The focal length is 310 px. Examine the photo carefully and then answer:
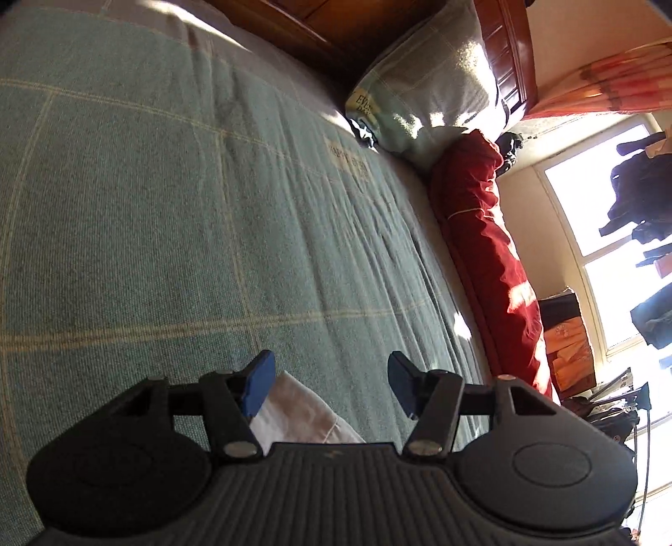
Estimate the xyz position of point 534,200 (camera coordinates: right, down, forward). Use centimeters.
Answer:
(151.7, -62.1, 194.5)

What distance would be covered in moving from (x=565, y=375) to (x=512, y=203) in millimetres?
1317

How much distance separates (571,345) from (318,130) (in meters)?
1.743

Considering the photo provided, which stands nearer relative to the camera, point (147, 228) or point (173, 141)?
point (147, 228)

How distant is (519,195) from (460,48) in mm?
1971

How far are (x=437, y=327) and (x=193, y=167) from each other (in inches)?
15.51

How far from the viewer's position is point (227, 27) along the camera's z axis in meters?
0.305

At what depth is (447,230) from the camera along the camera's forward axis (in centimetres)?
73.4

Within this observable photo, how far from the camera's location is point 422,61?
457 mm

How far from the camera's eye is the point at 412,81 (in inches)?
19.19

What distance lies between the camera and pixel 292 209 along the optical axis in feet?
0.858

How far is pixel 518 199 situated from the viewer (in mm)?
2013

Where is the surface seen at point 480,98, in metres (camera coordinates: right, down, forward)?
(0.351, -0.441, 0.590)

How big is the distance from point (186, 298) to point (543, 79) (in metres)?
1.381

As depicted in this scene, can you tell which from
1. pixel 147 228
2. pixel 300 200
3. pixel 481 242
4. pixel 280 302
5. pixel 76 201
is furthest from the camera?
pixel 481 242

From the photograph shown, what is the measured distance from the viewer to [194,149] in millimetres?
194

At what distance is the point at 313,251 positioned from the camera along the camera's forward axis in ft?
0.863

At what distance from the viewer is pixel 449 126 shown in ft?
2.135

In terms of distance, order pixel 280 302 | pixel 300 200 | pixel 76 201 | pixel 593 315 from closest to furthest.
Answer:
pixel 76 201
pixel 280 302
pixel 300 200
pixel 593 315

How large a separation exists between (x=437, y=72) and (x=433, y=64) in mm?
21

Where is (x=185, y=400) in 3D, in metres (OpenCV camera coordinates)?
(-0.044, 0.035, 0.082)

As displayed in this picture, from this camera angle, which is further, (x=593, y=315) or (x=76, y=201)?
(x=593, y=315)

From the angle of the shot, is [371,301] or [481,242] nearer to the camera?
[371,301]
